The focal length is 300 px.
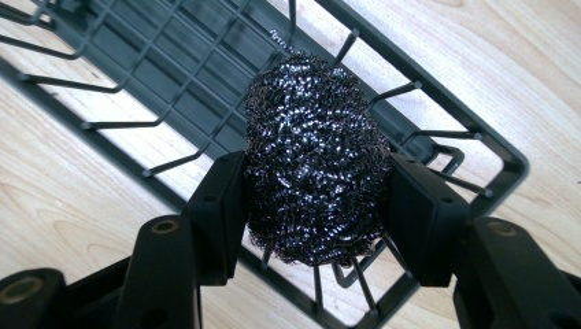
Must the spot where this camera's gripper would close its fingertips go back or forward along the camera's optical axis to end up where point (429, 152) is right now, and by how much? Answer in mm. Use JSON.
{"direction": "forward", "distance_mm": 60}

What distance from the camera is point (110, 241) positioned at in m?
0.218

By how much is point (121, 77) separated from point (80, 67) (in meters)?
0.039

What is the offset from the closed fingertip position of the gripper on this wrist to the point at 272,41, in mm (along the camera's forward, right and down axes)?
(69, -20, -81)

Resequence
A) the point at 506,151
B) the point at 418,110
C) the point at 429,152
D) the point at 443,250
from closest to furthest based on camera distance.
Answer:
the point at 443,250 < the point at 506,151 < the point at 429,152 < the point at 418,110

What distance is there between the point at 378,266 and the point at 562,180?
0.450 feet

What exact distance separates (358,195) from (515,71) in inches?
7.44

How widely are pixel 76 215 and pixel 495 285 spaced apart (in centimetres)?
25.4

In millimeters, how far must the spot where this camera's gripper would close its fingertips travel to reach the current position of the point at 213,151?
102

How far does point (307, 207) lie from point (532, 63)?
208mm

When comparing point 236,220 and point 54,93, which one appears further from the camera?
point 54,93

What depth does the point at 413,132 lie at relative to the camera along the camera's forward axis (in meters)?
0.167

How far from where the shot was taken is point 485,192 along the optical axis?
3.84 inches

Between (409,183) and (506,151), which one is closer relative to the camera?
(409,183)

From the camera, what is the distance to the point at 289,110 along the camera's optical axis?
2.97 inches

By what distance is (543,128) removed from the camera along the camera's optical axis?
19.7 cm

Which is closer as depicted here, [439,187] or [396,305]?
[439,187]

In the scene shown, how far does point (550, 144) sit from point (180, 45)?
24.8 cm

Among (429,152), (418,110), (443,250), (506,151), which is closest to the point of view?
(443,250)

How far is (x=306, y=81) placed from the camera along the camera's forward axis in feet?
0.247

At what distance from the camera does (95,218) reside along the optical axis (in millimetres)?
216

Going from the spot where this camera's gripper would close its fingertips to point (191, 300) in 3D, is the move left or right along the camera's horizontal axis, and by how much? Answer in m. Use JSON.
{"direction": "left", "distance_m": 0.025}

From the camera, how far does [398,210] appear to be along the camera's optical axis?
84mm

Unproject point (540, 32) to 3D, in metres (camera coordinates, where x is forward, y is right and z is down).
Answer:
(0.189, 0.160, -0.084)

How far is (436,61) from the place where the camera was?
0.194 meters

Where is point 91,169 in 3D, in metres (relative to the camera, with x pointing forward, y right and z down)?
(0.211, -0.142, 0.004)

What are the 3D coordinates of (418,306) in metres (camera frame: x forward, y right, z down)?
(0.217, 0.094, 0.104)
